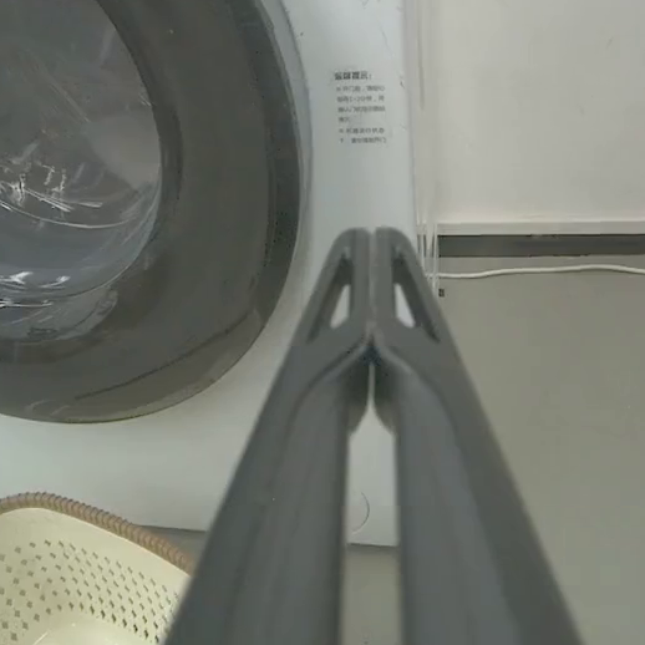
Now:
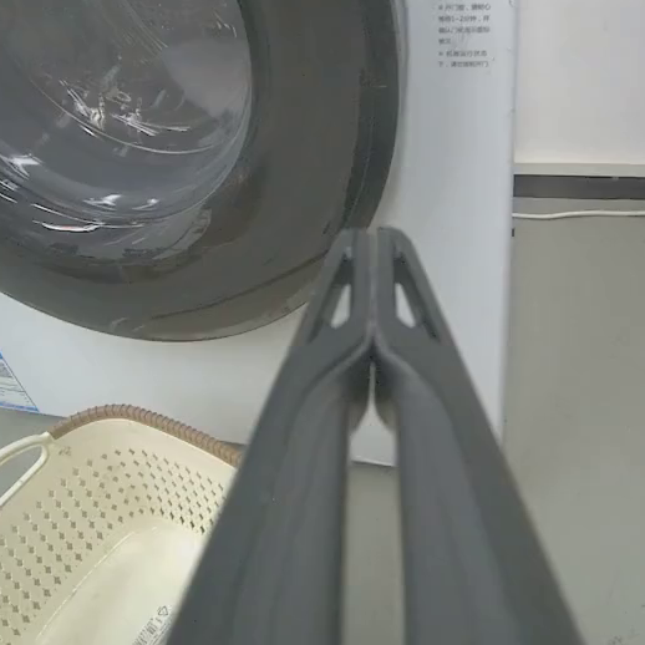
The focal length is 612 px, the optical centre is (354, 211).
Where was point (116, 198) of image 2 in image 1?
[26, 276]
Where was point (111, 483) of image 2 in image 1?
[26, 578]
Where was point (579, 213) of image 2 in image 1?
[505, 271]
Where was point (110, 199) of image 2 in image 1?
[19, 277]
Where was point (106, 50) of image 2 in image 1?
[20, 129]
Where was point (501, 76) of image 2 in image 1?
[399, 150]
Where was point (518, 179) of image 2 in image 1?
[443, 240]
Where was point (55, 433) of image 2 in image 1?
out of view
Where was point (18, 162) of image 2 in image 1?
out of view
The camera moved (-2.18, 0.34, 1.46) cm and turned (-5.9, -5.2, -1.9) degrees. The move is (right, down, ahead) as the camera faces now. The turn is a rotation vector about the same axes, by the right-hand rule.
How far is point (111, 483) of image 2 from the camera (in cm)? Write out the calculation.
Match in image 1: (26, 578)
Lens distortion: too large to triangulate
Estimated depth ~ 58.5 cm
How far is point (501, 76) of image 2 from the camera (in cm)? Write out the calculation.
Match in image 1: (399, 150)
Lens distortion: small
With the camera's turn undone = (399, 150) rotated by (5.9, 5.2, 1.9) degrees = (460, 87)
Parallax in x = 460 - 501 = -41 px
Pixels from centre = 460 - 354 = 106 px
Depth = (focal length * move right - pixels from centre * move ahead) / parallax = (612 * (-2.18) - 106 * 1.46) / (-41) = (-1334.16 - 154.76) / (-41) = -1488.92 / (-41) = 36.3 cm
